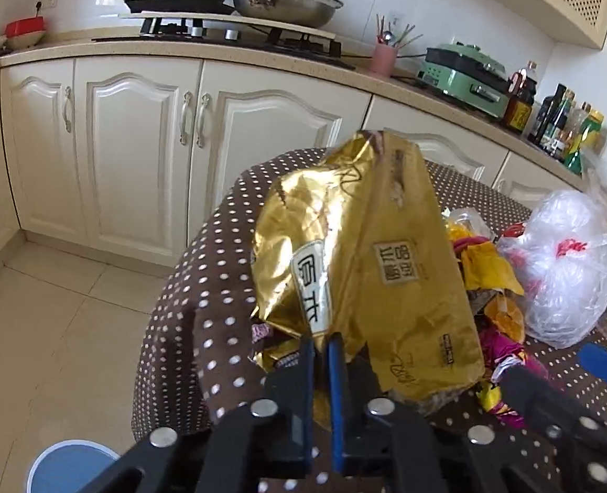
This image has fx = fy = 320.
Depth estimate for point <152, 272>, please. Measure in inches. A rough figure will do. 42 inches or so.
Where along the depth axis is point <53, 384>, counting from the camera, in inches? A rough figure will do. The depth is 25 inches.
How much further from the lens than point <325, 488> is point <364, 155>, in inches? A rough figure will do. By about 2 inches.
Find the depth of point <514, 91>. Measure in inches. A rough figure will do. It's about 34 inches away.
Distance of point <171, 121> from camera < 20 inches? No
